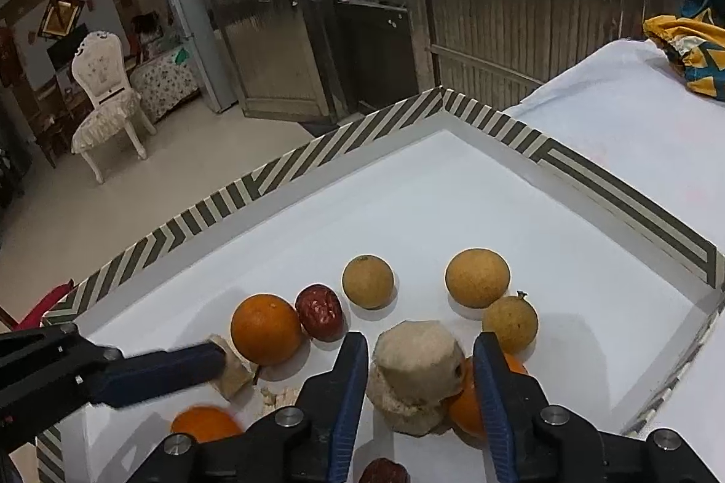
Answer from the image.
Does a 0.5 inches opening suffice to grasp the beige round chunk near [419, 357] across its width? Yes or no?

No.

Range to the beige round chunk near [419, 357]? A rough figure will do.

4 inches.

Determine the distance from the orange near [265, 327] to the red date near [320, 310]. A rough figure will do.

1 inch.

